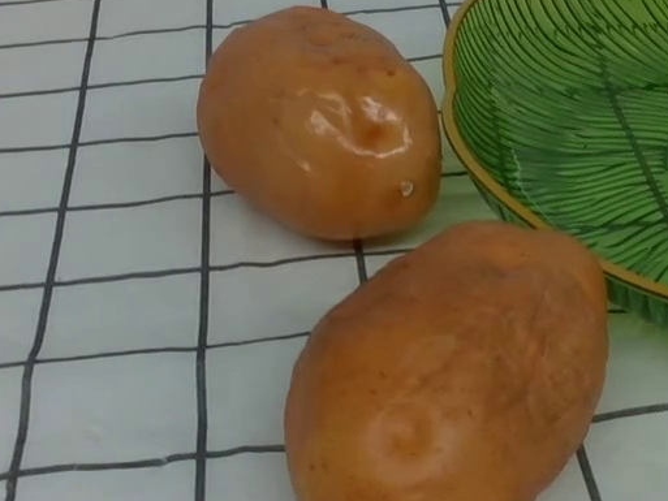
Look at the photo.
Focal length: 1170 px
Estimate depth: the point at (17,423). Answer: 30 cm
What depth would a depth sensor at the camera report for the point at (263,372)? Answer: 32 cm
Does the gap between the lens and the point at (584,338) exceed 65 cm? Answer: nope
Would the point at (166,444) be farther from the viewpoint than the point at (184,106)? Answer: nope
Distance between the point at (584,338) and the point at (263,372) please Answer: 9 cm
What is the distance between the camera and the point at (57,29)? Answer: 48 cm
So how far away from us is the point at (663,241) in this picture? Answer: 35 cm
